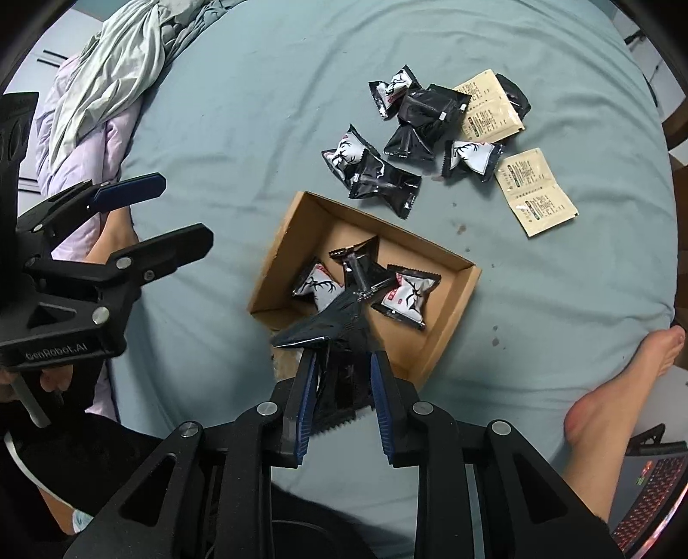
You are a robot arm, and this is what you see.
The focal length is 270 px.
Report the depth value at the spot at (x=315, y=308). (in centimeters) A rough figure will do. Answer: 30 centimeters
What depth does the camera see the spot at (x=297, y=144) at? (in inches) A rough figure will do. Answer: 12 inches
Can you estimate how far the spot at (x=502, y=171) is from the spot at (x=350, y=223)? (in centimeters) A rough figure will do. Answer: 18 centimeters
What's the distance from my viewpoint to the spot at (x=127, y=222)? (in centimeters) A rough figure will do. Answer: 39 centimeters
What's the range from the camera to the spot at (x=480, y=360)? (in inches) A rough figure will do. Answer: 10 inches
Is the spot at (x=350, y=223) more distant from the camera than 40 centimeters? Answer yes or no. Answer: no
